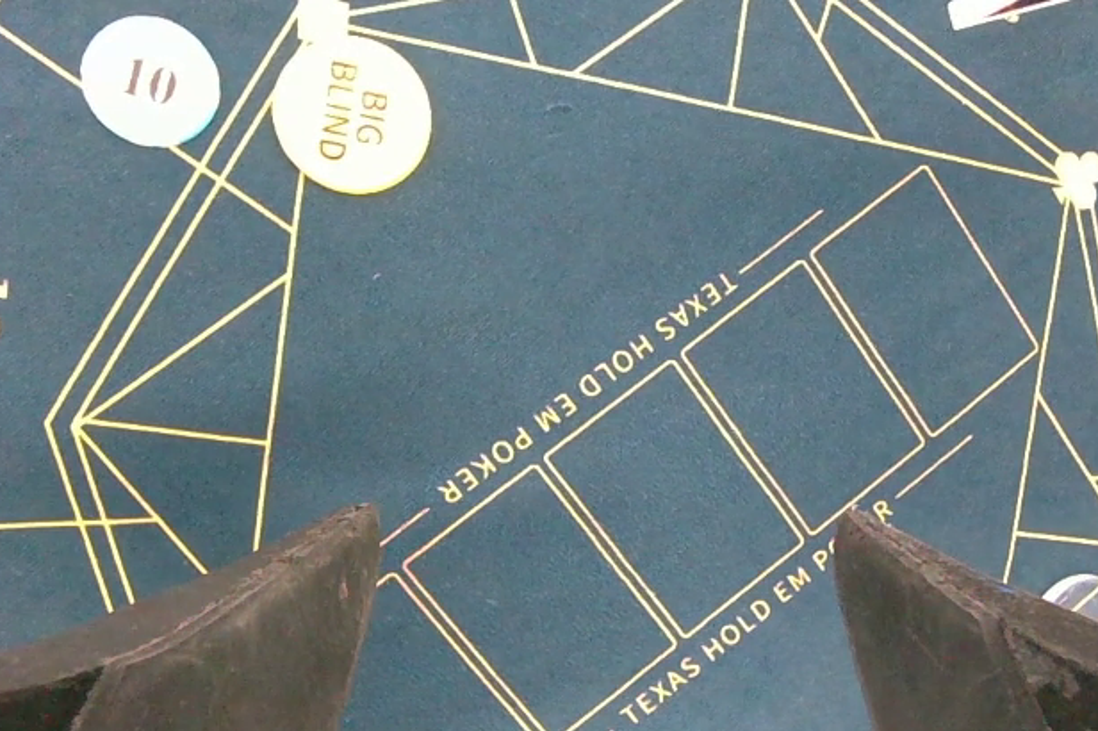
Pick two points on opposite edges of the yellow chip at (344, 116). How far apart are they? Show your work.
Physical size ≈ 5.1 cm
Edges: (275, 126), (431, 105)
Size in pixels = sqrt((431 - 275)^2 + (126 - 105)^2) = 157 px
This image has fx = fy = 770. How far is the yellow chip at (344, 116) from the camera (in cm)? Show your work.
Distance = focal length * physical size / size in pixels = 770 * 5.1 / 157 = 25.0 cm
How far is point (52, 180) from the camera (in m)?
0.243
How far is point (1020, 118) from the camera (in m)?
0.303
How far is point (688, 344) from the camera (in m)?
0.285
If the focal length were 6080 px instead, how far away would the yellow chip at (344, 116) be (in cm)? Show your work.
Distance = focal length * physical size / size in pixels = 6080 * 5.1 / 157 = 197.5 cm
